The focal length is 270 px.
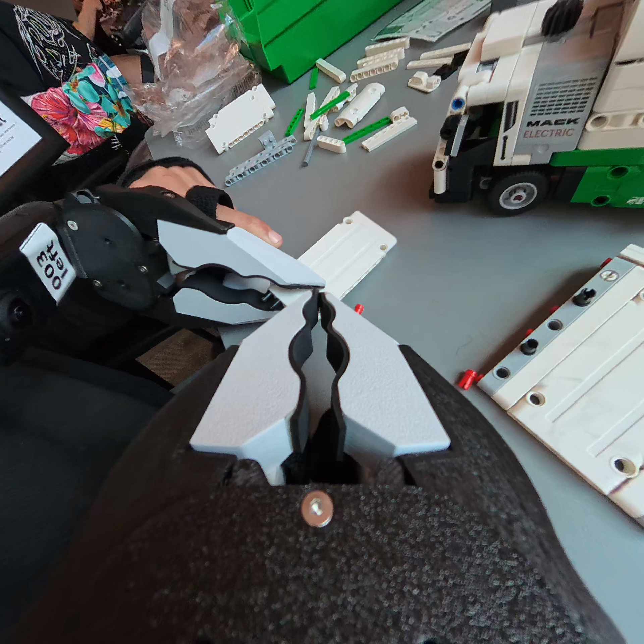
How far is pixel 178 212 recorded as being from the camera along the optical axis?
0.487 ft

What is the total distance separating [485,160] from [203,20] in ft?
1.514

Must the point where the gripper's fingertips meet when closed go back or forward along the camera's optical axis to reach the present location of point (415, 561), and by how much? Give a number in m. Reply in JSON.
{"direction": "back", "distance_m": 0.109}

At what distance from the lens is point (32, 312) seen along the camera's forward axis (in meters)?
0.138

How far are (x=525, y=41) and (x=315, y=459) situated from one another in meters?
0.229

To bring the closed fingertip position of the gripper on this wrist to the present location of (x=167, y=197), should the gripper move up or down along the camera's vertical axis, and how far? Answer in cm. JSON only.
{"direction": "up", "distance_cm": 5.3}

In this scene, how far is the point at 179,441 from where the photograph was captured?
0.065 m

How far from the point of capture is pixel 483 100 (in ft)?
0.413

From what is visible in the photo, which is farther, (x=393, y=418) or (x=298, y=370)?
(x=298, y=370)

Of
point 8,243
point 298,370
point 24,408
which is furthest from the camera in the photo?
point 24,408

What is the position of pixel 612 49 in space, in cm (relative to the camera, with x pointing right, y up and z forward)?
(11.3, 10.6, 10.5)

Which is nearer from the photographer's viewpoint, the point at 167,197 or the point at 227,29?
the point at 167,197

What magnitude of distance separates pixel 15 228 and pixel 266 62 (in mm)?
369

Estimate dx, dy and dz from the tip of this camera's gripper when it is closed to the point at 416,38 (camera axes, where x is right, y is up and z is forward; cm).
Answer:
(11.1, 31.4, 16.2)

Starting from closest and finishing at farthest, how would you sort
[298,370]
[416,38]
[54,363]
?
[298,370]
[54,363]
[416,38]

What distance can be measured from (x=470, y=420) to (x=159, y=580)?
0.071m

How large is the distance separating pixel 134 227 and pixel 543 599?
8.09 inches

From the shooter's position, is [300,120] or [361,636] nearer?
[361,636]

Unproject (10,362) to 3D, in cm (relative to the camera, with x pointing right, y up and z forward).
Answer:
(-14.5, -1.9, 12.6)

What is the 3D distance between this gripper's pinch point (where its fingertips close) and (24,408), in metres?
0.240

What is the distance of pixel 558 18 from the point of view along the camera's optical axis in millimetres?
115

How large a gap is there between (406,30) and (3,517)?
0.555m

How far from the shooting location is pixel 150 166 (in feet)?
0.638

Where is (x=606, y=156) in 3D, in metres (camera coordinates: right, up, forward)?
(0.131, 0.076, 0.124)

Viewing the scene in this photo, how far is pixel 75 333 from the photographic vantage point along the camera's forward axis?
0.948 ft

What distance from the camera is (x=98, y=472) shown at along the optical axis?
198 millimetres

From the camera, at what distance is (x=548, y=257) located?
15.2 centimetres
